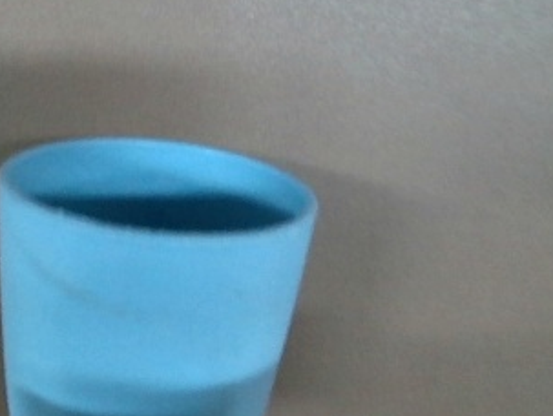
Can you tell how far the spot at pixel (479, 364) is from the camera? 23.3 centimetres
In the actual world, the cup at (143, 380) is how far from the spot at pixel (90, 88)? 8.4 centimetres
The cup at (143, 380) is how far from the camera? 16.5 centimetres
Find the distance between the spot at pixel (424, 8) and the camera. 20.0 centimetres
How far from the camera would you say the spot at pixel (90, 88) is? 19.6 centimetres
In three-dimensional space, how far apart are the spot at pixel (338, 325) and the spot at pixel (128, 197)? 7.6 centimetres
